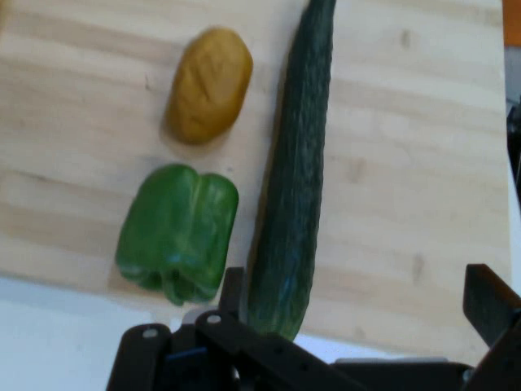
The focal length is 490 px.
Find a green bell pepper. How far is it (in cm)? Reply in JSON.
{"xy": [176, 231], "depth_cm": 29.7}
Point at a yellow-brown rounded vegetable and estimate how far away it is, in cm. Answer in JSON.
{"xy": [216, 67], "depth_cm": 34.8}
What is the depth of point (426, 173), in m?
0.396
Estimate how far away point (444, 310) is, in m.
0.357
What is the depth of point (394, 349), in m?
0.344
